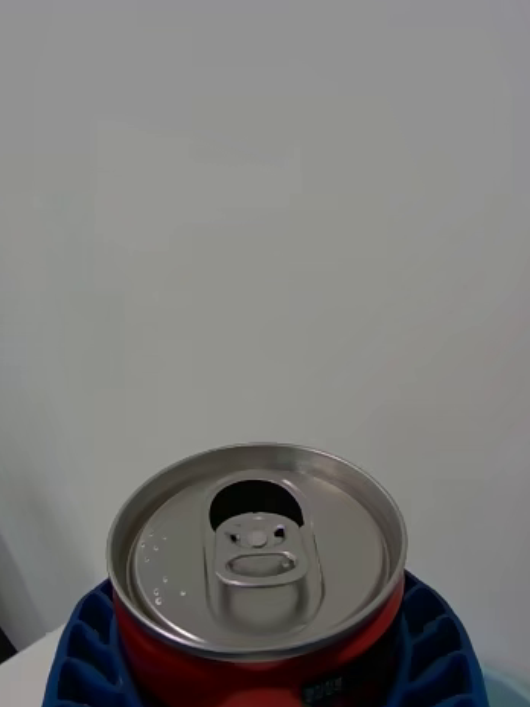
The segment joining the surface at 189,25 and the surface at 402,54 has a length of 0.126 meters.
Checking the surface at 189,25 against the surface at 529,563, the one with less depth is the surface at 529,563.
Relative to the camera, the surface at 163,363 sits at a depth of 0.432 meters.
Compared with the surface at 451,140, the surface at 328,140 is farther from the lens by 0.041 meters.
The surface at 413,142 sits 0.227 meters from the camera.
The surface at 529,563 lies at a distance from the surface at 413,142 of about 0.178 meters.
From the lens, the surface at 402,54 is about 0.220 meters away.
